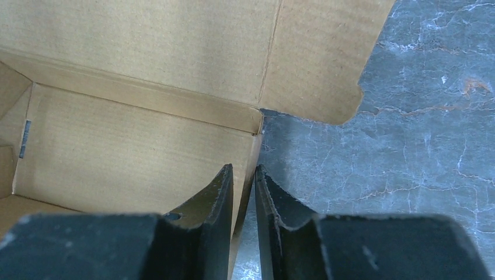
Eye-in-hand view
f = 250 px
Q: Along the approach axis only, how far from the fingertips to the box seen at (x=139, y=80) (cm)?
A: About 2.9 cm.
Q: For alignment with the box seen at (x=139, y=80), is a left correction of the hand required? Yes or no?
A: Yes.
